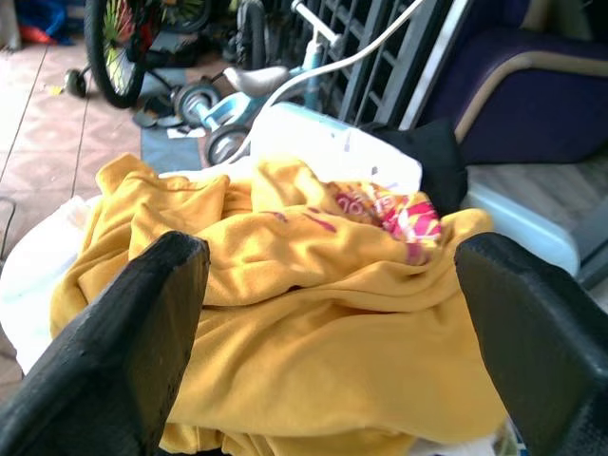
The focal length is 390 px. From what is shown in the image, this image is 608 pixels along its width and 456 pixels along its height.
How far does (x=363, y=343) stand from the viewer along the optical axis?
0.156 m

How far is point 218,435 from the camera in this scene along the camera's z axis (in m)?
0.166

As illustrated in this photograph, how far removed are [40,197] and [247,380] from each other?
121.8 cm

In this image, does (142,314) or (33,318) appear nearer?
(142,314)

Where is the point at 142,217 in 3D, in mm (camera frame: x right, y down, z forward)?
(-74, -3, 174)

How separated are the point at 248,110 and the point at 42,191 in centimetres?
66.1

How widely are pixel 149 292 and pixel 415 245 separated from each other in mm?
158

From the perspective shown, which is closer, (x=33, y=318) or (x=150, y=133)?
(x=33, y=318)

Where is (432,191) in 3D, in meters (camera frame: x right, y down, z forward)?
(0.117, -0.030, 0.360)

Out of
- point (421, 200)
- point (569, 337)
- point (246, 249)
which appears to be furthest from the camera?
point (421, 200)

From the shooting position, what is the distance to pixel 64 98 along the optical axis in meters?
1.417

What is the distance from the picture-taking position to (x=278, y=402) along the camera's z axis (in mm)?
132

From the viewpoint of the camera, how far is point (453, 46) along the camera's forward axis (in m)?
1.165

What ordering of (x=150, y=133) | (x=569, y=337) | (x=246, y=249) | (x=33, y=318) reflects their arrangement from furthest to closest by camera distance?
(x=150, y=133), (x=33, y=318), (x=246, y=249), (x=569, y=337)

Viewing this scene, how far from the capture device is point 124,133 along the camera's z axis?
1344 millimetres

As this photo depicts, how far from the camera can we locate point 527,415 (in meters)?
0.074

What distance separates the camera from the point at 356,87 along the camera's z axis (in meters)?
1.315

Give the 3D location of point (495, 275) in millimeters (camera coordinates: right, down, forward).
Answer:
(40, 11, 83)

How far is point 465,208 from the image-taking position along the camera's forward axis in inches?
14.69

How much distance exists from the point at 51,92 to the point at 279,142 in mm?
1420

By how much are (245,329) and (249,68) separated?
5.089 feet

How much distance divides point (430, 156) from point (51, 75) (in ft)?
5.413

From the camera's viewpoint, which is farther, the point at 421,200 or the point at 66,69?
the point at 66,69
